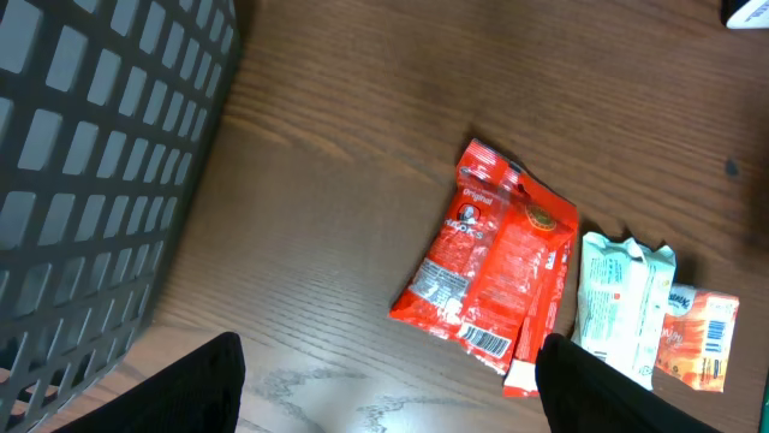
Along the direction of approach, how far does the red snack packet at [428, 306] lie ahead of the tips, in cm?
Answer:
Something like 18.5 cm.
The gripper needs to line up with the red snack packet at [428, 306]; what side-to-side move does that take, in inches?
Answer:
Maybe 1.3 in right.
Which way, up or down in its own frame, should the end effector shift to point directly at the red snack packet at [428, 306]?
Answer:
Move the gripper down.
